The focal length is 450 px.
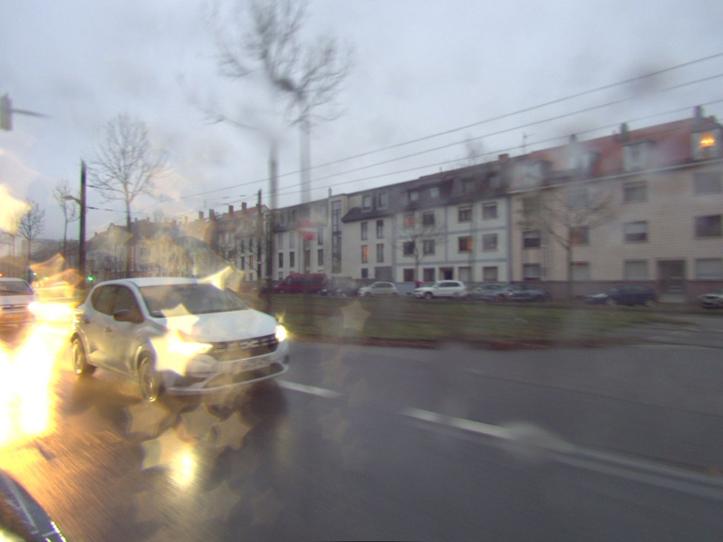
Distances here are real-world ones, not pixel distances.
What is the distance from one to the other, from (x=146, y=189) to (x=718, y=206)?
3657cm

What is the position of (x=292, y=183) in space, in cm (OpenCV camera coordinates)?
(-174, -218, 1152)

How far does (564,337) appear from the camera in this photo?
348 inches

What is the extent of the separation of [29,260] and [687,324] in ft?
160

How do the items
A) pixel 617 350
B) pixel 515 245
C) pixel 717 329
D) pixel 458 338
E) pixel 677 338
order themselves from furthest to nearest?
pixel 515 245 > pixel 717 329 > pixel 677 338 > pixel 458 338 > pixel 617 350

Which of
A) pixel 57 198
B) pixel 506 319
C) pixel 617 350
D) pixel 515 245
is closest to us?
pixel 617 350

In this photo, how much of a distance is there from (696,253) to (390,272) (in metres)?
29.8

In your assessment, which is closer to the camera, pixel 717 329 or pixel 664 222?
pixel 717 329

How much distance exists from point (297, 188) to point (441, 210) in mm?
37830

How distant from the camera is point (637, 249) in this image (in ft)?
113

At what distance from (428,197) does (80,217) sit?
32949 mm

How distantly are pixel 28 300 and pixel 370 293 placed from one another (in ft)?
89.5

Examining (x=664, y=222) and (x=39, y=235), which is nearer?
(x=664, y=222)

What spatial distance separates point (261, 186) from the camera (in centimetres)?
1144

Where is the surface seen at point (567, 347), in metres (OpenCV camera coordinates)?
(3.91, 1.41, 8.45)

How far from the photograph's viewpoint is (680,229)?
3235cm

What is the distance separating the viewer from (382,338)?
956cm

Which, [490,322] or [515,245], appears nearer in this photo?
[490,322]

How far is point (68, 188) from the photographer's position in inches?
1255

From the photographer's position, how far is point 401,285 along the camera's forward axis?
51469 mm

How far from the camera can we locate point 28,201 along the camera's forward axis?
40979mm

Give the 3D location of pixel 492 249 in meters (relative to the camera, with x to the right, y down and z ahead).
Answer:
(12.75, -1.96, 43.28)

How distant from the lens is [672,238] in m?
32.7
